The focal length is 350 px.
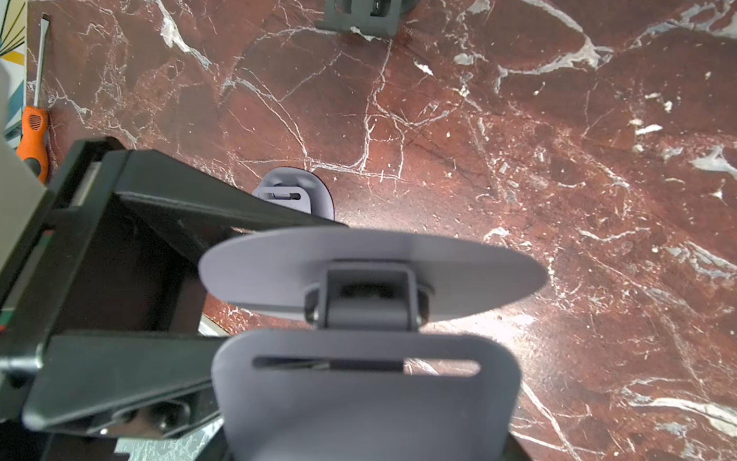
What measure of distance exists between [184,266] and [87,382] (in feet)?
0.214

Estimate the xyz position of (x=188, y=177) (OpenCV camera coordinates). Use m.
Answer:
(-0.063, -0.018, 0.122)

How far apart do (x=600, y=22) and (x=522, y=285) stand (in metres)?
0.203

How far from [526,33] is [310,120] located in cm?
16.7

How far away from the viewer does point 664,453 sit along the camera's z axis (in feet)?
0.820

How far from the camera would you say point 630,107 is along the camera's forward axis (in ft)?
0.706

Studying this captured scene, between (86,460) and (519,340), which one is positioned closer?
(86,460)

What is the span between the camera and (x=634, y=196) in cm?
22.4

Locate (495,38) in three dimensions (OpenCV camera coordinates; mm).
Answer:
(84, -119, 233)

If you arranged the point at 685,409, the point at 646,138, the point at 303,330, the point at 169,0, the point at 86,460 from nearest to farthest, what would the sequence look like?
the point at 303,330, the point at 86,460, the point at 646,138, the point at 685,409, the point at 169,0

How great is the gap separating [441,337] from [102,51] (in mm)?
466

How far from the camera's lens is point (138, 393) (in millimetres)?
90

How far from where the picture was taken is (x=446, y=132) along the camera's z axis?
25.6cm

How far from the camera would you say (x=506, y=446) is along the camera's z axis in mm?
79

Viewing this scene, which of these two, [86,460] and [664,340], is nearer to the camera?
[86,460]

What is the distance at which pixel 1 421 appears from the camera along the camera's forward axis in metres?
0.093

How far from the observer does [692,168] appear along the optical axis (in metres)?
0.211

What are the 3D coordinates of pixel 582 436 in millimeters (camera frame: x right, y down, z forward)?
(159, 143, 268)

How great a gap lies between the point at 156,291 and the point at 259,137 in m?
0.205

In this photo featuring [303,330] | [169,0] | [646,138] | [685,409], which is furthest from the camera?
[169,0]

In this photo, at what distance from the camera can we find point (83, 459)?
0.369 feet

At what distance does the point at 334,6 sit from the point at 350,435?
260mm
